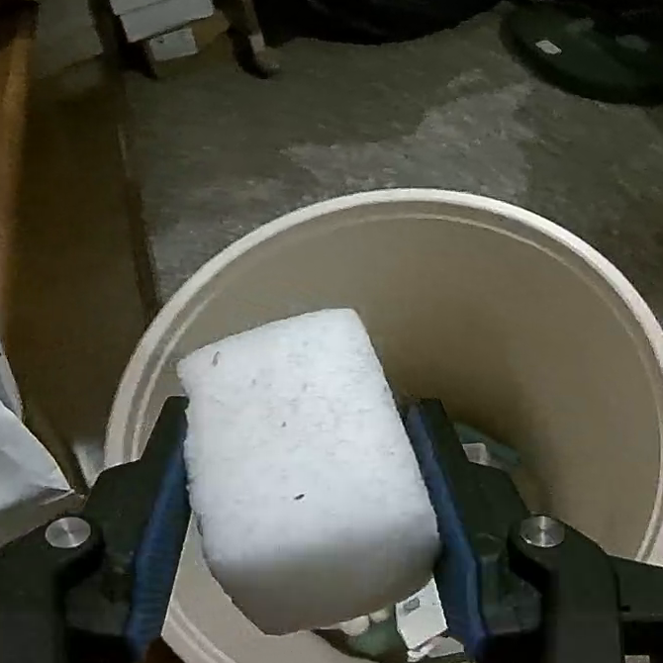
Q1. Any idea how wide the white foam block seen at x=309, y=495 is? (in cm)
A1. The white foam block seen at x=309, y=495: about 3.7 cm.

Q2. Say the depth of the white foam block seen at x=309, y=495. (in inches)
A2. Roughly 3.5 in.

